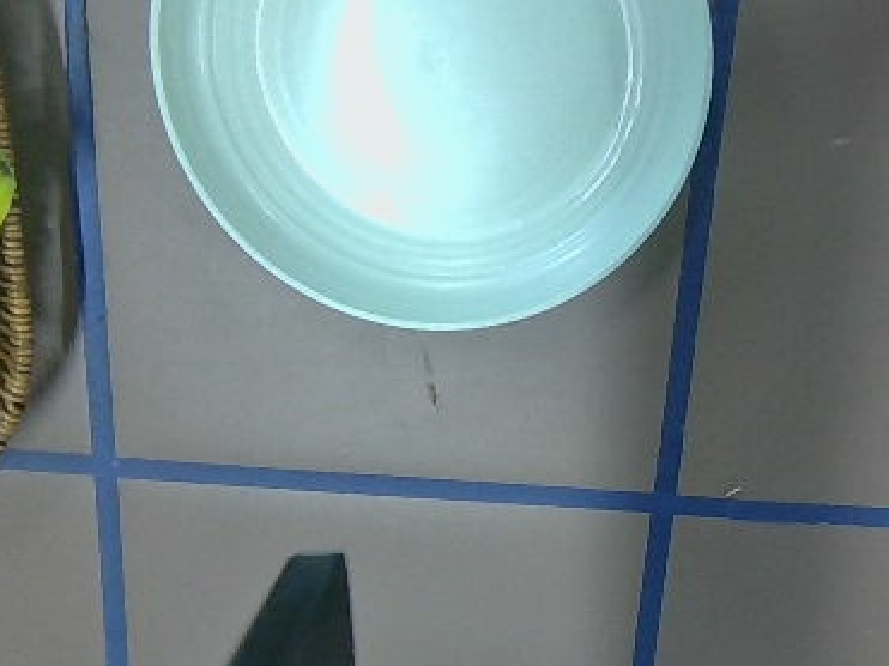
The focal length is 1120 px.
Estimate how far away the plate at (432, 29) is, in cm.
39.3
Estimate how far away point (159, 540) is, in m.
0.49
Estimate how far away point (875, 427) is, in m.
0.48
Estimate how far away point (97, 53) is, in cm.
41.9
